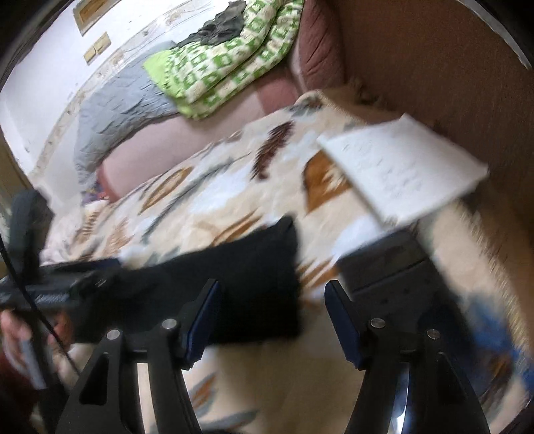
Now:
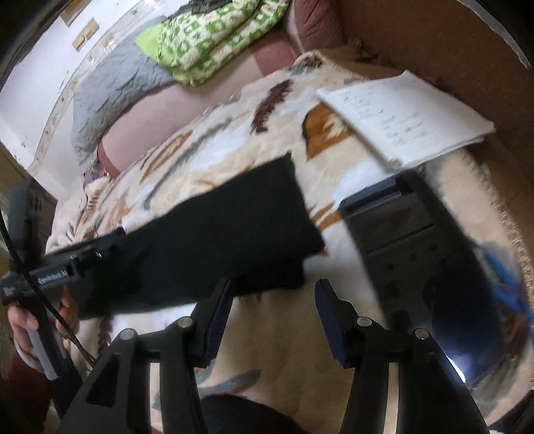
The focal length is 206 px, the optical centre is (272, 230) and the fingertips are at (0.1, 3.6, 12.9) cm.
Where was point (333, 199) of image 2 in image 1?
[331, 255]
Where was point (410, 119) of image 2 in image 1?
[407, 169]
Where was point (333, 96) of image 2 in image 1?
[333, 144]
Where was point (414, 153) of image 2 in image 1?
[410, 208]
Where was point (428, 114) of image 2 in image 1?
[424, 163]
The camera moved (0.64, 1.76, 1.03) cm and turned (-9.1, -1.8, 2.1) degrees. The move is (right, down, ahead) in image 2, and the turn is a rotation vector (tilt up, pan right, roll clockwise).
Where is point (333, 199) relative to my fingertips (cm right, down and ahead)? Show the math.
In image 1: (331, 255)
Lens distortion: too large to triangulate
Depth: about 16.4 cm
Right of the camera = (x - centre x) * depth / focal length = (333 - 272) * 16.4 / 206 = 4.9 cm
Down from the camera = (y - centre y) * depth / focal length = (199 - 230) * 16.4 / 206 = -2.5 cm
From the fingertips = (right, down, depth) - fingertips = (4.9, -2.5, 16.4) - (0.1, 3.6, 12.9) = (4.8, -6.1, 3.5) cm
Would the fingertips close on that exact spot? no
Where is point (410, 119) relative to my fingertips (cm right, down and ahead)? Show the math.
In image 1: (407, 169)
Lens distortion: too large to triangulate
Depth: about 16.2 cm
Right of the camera: about 15.0 cm
Down from the camera: about -12.1 cm
From the fingertips = (right, down, depth) - fingertips = (15.0, -12.1, 16.2) - (0.1, 3.6, 12.9) = (14.9, -15.7, 3.3) cm
Would the fingertips close on that exact spot? no
